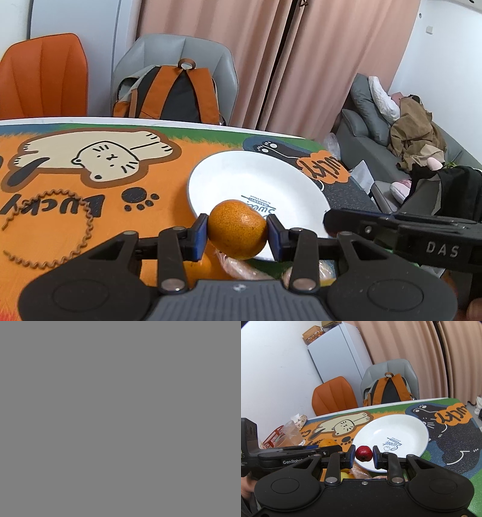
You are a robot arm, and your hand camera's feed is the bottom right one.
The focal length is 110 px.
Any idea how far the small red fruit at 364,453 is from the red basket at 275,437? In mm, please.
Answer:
Roughly 807 millimeters.
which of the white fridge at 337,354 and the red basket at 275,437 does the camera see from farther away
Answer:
The white fridge is farther.
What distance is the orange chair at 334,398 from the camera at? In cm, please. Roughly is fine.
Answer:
It's roughly 117 centimeters from the lens.
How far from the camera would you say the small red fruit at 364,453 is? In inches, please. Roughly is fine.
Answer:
Roughly 5 inches from the viewpoint.
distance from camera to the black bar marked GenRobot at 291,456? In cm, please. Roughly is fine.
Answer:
The camera is 11 centimeters from the black bar marked GenRobot at 291,456.
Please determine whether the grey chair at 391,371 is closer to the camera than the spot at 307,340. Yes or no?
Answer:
Yes
